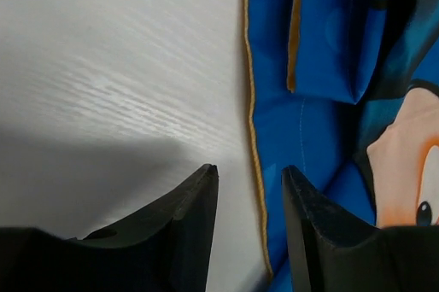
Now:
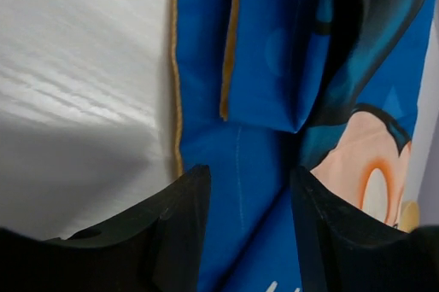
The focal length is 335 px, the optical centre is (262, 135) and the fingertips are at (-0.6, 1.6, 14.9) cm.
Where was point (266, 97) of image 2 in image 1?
[327, 71]
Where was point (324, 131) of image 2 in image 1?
[383, 105]
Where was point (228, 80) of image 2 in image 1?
[293, 57]
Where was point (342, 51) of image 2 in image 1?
[399, 24]
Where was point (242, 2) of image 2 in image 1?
out of view
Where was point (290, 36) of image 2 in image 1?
[347, 15]
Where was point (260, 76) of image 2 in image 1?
[321, 52]
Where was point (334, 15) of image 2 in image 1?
out of view
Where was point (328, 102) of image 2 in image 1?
[386, 74]
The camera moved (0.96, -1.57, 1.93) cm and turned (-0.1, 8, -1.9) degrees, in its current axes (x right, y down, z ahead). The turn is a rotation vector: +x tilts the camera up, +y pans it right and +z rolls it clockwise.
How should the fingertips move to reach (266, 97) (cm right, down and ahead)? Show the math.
In image 1: (327, 71)
Lens distortion: small
Corrected for the turn = (327, 71) rotated by (0.1, -8, 1.9) degrees = (282, 73)
Shift in y = 73 - 97 = -24 px
Pixels from centre = 73 - 135 = -62 px
Depth = (focal length * move down - pixels from centre * move ahead) / shift = (335 * (-1.57) - (-62) * 1.93) / (-24) = (-525.95 - (-119.66)) / (-24) = -406.29 / (-24) = 16.9 cm
Right of the camera = (x - centre x) * depth / focal length = (266 - 262) * 16.9 / 335 = 0.2 cm
Down from the camera = (y - centre y) * depth / focal length = (97 - 135) * 16.9 / 335 = -1.9 cm
From the fingertips = (right, down, depth) - fingertips = (0.2, -1.9, 16.9) - (-0.6, 1.6, 14.9) = (0.8, -3.5, 2.0) cm
Between the fingers? no
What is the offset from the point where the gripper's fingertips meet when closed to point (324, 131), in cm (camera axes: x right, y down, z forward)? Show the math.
In image 1: (383, 105)
Lens distortion: small
Corrected for the turn = (383, 105) rotated by (0.1, -8, 1.9) degrees = (333, 109)
Shift in y = 109 - 131 = -22 px
Pixels from centre = 109 - 135 = -26 px
Depth = (focal length * move down - pixels from centre * move ahead) / shift = (335 * (-1.57) - (-26) * 1.93) / (-22) = (-525.95 - (-50.18)) / (-22) = -475.77 / (-22) = 21.6 cm
Right of the camera = (x - centre x) * depth / focal length = (324 - 262) * 21.6 / 335 = 4.0 cm
Down from the camera = (y - centre y) * depth / focal length = (131 - 135) * 21.6 / 335 = -0.3 cm
From the fingertips = (right, down, depth) - fingertips = (4.0, -0.3, 21.6) - (-0.6, 1.6, 14.9) = (4.6, -1.9, 6.7) cm
Between the fingers? no
